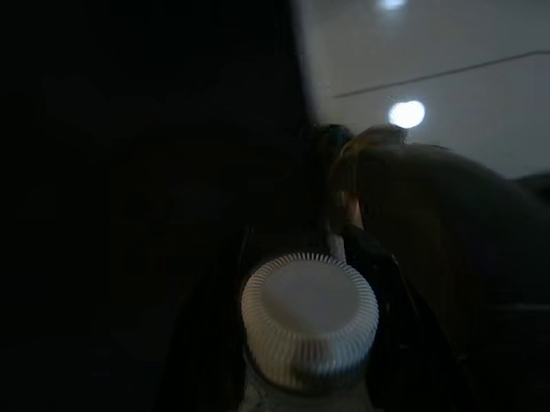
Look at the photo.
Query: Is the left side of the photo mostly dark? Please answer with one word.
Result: Yes
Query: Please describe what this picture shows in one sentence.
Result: The picture shows a dim, blurry scene with a pale, round, ridged cap near the bottom, dark indistinct shapes around it, and a grey surface with bright spots of light at the upper right.
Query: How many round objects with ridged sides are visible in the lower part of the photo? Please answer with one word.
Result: One
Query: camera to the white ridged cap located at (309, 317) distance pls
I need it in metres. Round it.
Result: 0.07 m
